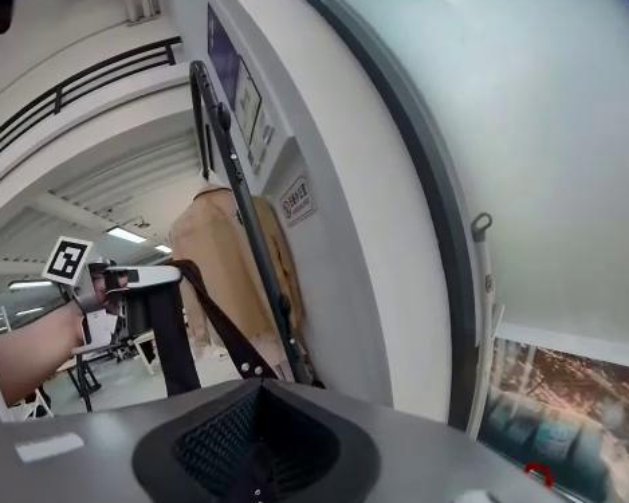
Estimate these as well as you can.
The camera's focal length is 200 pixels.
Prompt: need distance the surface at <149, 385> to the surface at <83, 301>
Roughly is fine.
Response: 146 inches.

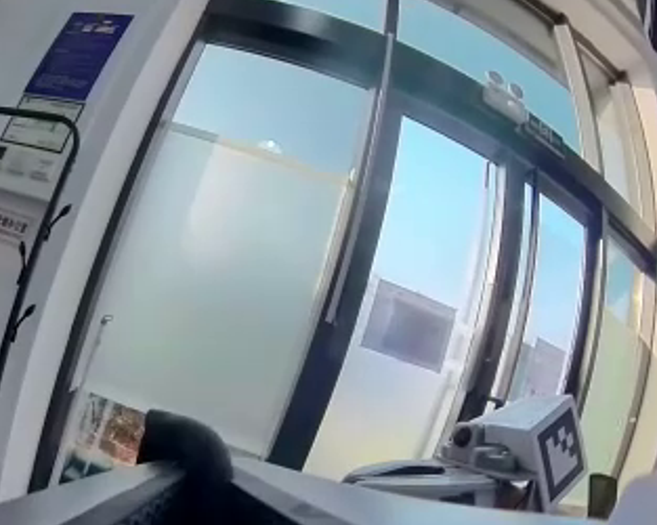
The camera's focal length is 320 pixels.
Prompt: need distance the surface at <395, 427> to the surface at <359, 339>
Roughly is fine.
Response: 17 inches.

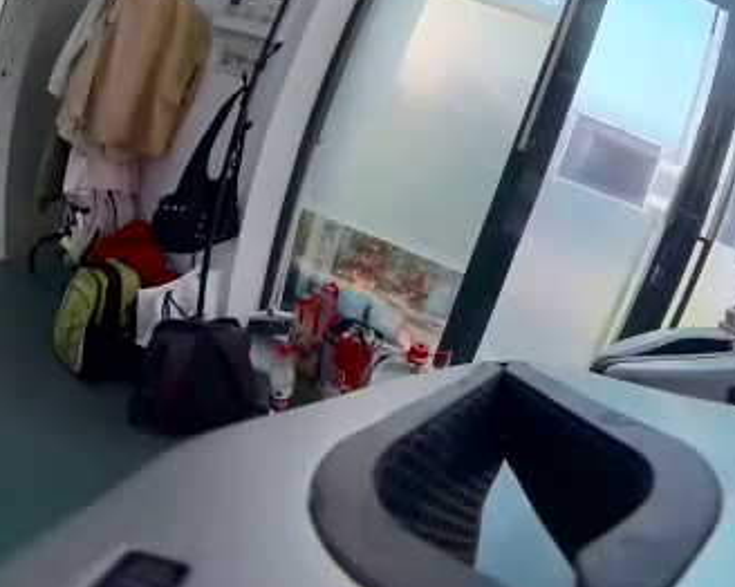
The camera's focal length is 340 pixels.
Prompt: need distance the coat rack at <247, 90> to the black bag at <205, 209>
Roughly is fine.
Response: 17 inches.

